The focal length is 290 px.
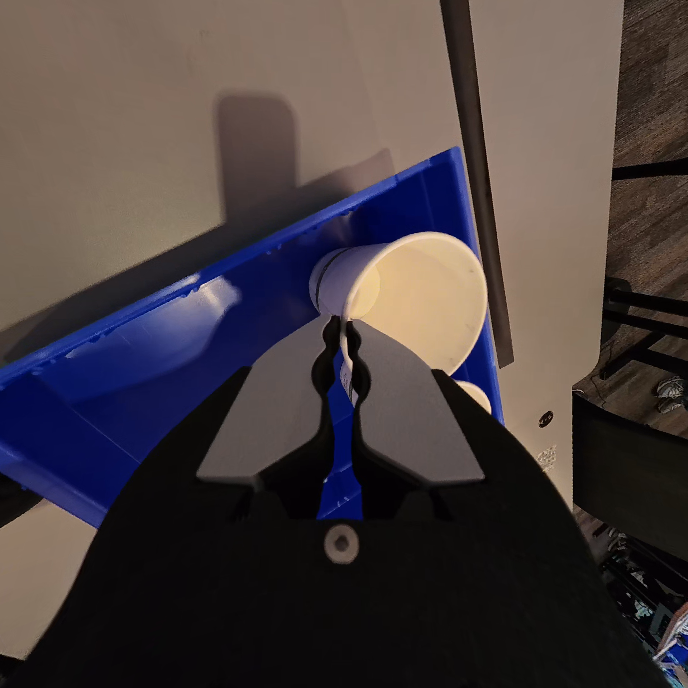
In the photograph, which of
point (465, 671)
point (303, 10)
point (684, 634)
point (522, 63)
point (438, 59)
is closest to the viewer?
point (465, 671)

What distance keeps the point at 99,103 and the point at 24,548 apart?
33.3cm

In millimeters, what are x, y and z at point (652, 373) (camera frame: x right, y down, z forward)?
(2258, 214, 2114)

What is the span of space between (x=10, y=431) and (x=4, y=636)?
25.6 centimetres

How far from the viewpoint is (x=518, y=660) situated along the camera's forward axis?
1.49 inches

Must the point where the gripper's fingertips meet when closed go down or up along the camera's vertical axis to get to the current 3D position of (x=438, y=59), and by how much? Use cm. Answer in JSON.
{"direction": "up", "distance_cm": 19.7}

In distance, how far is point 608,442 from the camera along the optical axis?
28.19 inches

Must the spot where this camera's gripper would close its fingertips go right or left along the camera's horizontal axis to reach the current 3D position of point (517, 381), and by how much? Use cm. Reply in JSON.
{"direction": "right", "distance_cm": 23.6}

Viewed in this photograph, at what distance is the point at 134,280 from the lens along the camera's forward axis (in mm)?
194

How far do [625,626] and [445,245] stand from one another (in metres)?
0.13

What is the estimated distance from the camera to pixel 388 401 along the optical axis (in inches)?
3.23

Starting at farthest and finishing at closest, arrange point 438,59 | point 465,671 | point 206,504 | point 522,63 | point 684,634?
1. point 684,634
2. point 522,63
3. point 438,59
4. point 206,504
5. point 465,671

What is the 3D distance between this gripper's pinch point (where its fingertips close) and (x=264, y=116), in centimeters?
15.3

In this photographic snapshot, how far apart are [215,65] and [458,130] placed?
0.596ft

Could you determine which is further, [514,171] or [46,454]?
[514,171]

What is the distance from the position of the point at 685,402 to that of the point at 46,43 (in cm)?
357.9

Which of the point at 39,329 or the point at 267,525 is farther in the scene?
the point at 39,329

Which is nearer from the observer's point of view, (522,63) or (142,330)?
(142,330)

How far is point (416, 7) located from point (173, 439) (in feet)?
0.96

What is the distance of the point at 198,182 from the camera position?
0.19 meters

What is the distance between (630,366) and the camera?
1.96 metres

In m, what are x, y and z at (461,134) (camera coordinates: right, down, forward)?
(0.097, -0.173, 0.237)

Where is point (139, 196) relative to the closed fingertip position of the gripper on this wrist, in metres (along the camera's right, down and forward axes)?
(-0.127, -0.082, 0.036)

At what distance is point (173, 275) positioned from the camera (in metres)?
0.20

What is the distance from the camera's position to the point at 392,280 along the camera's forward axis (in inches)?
7.17

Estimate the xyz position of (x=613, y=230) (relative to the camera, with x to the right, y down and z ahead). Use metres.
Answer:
(1.305, -0.549, 1.398)

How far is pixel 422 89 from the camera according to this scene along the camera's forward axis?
0.21 m
